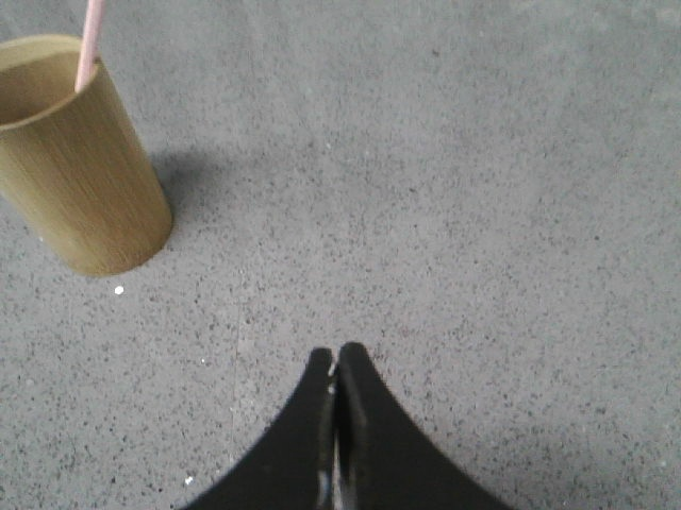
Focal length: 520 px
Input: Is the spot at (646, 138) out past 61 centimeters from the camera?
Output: No
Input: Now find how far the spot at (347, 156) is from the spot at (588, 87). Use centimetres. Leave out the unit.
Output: 21.5
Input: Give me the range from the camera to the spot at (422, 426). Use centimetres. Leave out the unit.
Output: 27.9
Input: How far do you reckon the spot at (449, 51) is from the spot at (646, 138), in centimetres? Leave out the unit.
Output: 18.2
